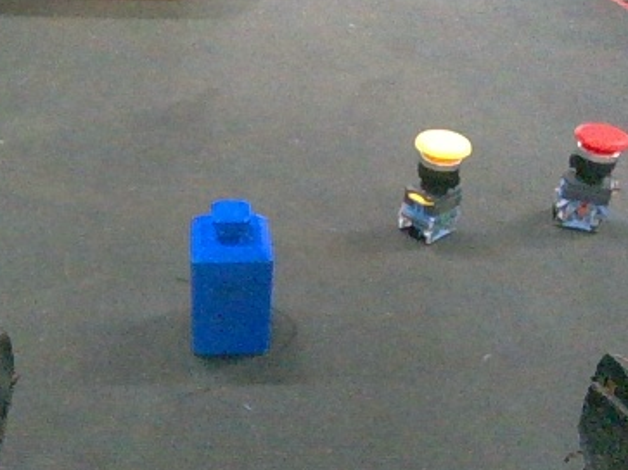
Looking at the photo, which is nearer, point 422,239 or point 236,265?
point 236,265

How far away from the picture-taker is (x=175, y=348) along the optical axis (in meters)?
0.418

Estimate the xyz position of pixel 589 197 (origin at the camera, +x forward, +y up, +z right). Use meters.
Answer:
(0.561, 0.029, 0.209)

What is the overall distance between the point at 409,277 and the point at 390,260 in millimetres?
22

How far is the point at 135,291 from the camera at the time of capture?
0.462m

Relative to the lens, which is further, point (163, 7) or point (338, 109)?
point (163, 7)

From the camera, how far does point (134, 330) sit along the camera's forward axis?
42.7cm

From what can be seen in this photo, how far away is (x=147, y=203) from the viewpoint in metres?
0.564

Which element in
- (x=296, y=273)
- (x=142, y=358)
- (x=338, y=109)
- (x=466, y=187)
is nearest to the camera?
(x=142, y=358)

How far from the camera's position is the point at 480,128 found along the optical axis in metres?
0.751

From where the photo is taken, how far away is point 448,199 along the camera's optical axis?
0.529 metres

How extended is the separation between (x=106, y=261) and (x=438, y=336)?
23.2cm

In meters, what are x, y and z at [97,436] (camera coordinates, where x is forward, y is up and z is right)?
(0.358, -0.106, -0.113)

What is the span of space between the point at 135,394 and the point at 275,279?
0.453 feet

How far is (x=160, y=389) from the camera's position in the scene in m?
0.390

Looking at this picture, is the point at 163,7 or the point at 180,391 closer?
the point at 180,391

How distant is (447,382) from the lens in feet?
1.370

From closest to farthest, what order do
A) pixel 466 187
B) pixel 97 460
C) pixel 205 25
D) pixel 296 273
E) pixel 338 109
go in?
pixel 97 460
pixel 296 273
pixel 466 187
pixel 338 109
pixel 205 25

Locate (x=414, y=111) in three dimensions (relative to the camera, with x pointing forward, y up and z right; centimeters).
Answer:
(77.9, 13.6, 10.8)

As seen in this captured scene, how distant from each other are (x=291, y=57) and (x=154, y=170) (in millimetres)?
362

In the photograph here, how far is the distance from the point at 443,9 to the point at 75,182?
0.791 metres

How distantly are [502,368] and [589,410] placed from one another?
0.337m

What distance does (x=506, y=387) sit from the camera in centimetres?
41.9
